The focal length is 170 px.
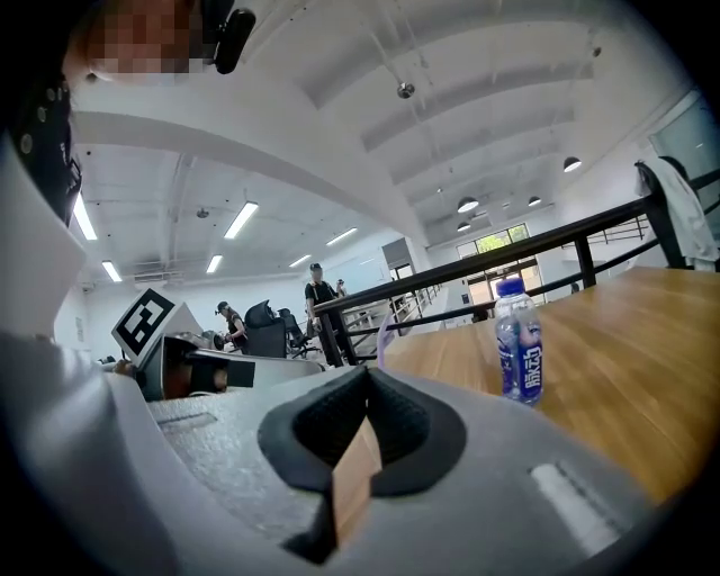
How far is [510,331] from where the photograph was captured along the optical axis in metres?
0.19

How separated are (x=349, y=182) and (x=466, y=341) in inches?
86.76

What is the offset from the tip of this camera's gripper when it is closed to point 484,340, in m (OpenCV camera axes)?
(0.391, 0.123, 0.352)

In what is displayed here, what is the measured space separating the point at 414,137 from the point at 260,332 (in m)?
4.18

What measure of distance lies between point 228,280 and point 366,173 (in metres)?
5.81

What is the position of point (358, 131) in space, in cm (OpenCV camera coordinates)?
(-8.1, -286.2, 253.4)

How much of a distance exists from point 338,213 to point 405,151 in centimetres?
270.4

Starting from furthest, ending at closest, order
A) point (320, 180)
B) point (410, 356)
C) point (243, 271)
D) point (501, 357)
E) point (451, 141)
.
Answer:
point (243, 271) → point (451, 141) → point (320, 180) → point (410, 356) → point (501, 357)

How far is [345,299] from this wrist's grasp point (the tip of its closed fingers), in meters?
0.98

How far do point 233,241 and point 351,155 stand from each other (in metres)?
4.29

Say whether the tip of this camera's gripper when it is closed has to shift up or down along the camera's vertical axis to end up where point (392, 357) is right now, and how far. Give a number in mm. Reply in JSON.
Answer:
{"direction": "down", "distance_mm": 216}

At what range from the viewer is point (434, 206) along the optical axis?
5.63 m

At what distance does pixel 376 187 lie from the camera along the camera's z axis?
2.88 metres

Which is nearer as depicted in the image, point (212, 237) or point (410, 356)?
point (410, 356)

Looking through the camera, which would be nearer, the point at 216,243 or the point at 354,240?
the point at 216,243

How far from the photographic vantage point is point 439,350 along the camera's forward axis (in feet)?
1.71

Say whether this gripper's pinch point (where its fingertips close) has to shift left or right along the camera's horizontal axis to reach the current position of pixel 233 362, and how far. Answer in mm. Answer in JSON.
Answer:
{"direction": "left", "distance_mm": 86}

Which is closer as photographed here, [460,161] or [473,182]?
[460,161]

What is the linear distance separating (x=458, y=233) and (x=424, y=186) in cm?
267.2

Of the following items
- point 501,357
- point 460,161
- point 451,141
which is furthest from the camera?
point 460,161

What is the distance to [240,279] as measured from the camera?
5582mm

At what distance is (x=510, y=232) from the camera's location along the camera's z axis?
515.7 centimetres

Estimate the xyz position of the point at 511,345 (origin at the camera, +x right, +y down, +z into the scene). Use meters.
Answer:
(0.211, 0.087, 0.189)

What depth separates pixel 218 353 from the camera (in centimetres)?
9.9

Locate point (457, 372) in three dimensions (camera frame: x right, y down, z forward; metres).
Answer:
(0.233, 0.218, 0.362)

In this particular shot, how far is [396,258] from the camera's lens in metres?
5.45

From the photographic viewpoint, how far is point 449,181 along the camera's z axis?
171.34 inches
